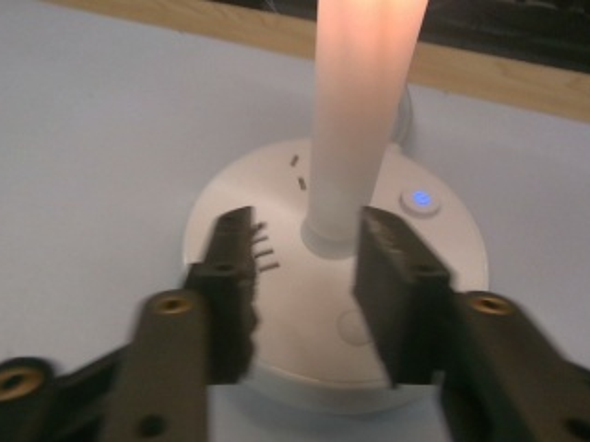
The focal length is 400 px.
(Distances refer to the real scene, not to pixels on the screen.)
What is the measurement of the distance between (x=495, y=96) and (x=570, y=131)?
66mm

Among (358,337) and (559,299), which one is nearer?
(358,337)

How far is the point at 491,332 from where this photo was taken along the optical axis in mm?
65

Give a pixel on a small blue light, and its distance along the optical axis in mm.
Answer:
[419, 199], 166 mm

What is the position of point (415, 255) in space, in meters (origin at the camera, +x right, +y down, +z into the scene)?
(0.024, 0.007, 0.083)

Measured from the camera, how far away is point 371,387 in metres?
0.12

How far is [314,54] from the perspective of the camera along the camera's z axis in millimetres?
296

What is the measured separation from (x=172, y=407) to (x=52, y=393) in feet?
0.07

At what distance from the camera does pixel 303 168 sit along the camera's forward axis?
0.18 metres

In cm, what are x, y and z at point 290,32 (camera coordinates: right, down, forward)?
(-0.4, -15.7, 33.2)

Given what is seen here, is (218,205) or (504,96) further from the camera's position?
(504,96)

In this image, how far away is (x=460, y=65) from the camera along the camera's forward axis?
1.083 feet

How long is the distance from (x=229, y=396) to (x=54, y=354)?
0.07 m

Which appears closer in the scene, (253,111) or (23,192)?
(23,192)

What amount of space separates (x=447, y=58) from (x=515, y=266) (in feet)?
0.70

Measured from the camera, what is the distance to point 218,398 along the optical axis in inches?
5.67

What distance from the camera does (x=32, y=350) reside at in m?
0.15

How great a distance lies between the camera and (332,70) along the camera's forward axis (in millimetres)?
93
